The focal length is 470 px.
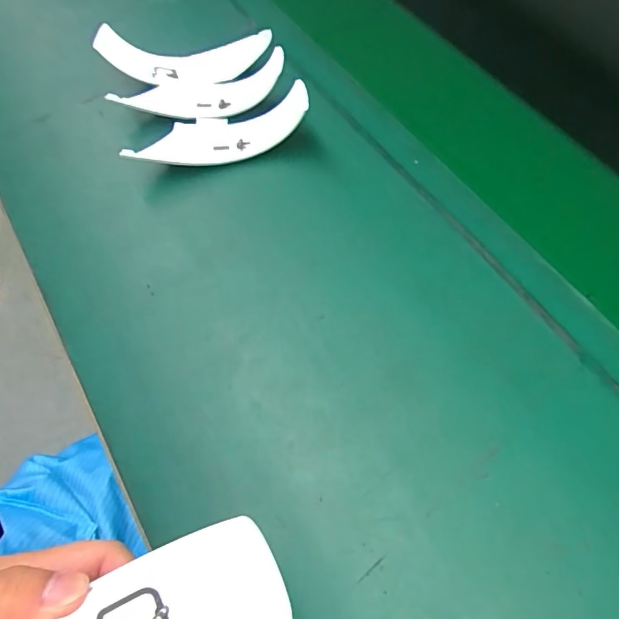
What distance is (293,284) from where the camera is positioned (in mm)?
410

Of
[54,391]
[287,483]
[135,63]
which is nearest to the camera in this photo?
[287,483]

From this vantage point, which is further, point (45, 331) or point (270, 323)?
point (45, 331)

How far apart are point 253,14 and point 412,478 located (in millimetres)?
553

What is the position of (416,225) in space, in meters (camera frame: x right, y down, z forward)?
(0.097, -0.076, 0.428)

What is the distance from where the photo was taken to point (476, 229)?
426 millimetres

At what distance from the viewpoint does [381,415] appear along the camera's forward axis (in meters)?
0.348

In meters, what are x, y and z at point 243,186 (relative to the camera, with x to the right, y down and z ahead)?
(-0.065, -0.121, 0.464)

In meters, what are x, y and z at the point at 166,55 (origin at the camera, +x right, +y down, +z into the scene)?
(-0.162, -0.288, 0.540)

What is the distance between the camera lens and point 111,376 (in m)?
0.374

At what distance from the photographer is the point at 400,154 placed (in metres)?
0.477

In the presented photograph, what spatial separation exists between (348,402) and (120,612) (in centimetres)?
20.6

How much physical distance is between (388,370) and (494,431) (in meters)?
0.088

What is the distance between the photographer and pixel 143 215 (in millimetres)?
461

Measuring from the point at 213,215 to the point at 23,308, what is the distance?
1.027 meters

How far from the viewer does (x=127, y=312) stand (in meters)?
0.404

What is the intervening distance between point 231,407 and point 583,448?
0.259 m

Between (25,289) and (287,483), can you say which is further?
(25,289)

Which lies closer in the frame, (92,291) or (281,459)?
(281,459)

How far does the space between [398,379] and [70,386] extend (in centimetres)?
105.6

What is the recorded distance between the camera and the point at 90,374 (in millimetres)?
376

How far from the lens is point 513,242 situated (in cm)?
41.8

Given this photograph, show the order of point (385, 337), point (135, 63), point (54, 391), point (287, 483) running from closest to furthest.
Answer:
1. point (287, 483)
2. point (385, 337)
3. point (135, 63)
4. point (54, 391)
